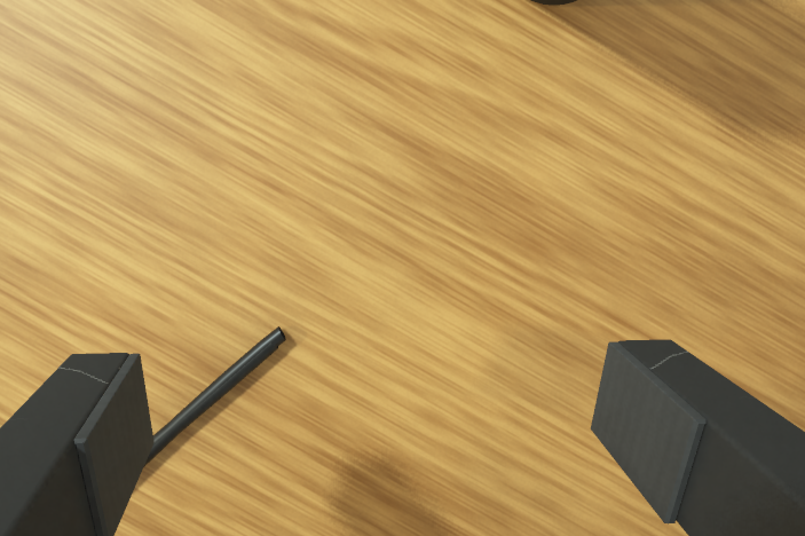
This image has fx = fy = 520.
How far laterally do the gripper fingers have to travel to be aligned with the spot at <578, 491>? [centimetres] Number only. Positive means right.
6.1
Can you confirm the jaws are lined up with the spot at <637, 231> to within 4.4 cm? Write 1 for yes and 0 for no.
0
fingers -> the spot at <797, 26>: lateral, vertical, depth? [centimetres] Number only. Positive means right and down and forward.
[11.9, -6.3, 7.1]
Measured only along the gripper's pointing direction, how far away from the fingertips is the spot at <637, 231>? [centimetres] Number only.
5.5
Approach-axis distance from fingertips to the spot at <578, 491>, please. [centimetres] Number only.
3.2
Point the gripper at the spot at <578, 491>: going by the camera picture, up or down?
down
